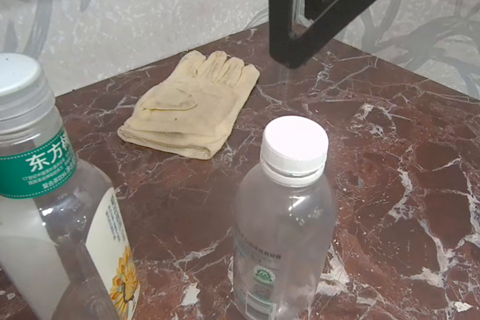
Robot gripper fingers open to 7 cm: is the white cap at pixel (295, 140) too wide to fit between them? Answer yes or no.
No

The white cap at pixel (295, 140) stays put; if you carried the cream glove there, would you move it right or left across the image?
Right

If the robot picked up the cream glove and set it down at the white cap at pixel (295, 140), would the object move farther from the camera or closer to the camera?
Closer

